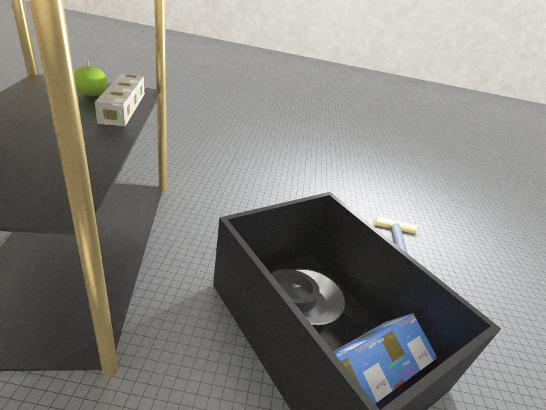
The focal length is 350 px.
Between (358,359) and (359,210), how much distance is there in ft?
1.874

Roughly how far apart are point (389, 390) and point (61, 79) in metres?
0.547

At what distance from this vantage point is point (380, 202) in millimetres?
1082

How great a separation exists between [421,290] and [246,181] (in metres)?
0.615

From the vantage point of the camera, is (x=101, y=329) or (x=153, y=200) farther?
(x=153, y=200)

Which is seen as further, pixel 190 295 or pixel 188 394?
pixel 190 295

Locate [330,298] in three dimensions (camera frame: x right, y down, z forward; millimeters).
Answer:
(117, 190, 703)

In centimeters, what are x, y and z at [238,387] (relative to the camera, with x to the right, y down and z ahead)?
(-5.3, 28.2, 53.7)

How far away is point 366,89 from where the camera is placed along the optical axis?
89.39 inches

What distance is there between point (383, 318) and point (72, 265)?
0.610 metres

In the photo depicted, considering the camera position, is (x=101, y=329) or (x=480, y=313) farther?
(x=480, y=313)

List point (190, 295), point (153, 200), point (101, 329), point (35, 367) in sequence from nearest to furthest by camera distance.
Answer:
point (101, 329) → point (35, 367) → point (190, 295) → point (153, 200)

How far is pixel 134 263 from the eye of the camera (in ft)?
2.311

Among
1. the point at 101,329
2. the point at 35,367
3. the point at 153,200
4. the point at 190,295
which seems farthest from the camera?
the point at 153,200

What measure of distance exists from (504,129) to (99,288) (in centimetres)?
229.0

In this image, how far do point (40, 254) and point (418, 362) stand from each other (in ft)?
2.347

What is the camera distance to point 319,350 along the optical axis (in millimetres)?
427

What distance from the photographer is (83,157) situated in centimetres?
32.7

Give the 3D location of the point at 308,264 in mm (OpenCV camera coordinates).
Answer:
(81, 136, 790)

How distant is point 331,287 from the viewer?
0.718 meters

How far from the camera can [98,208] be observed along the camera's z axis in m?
0.415

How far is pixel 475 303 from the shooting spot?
2.555 feet

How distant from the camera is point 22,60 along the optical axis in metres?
1.645
